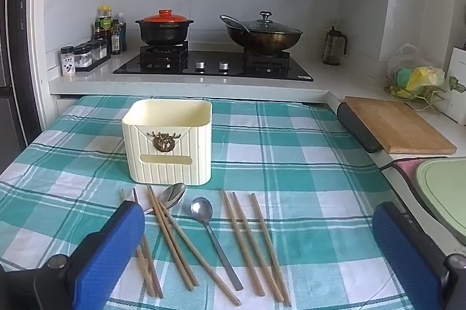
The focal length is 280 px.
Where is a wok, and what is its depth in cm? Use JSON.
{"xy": [262, 33], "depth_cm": 99.6}
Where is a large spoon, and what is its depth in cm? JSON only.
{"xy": [172, 197], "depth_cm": 44.8}
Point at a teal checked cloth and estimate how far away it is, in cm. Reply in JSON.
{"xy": [307, 161], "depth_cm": 62.2}
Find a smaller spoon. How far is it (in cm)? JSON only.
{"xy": [202, 210], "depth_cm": 42.8}
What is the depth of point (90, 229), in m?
0.363
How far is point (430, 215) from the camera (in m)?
0.373
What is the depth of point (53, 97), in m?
0.840
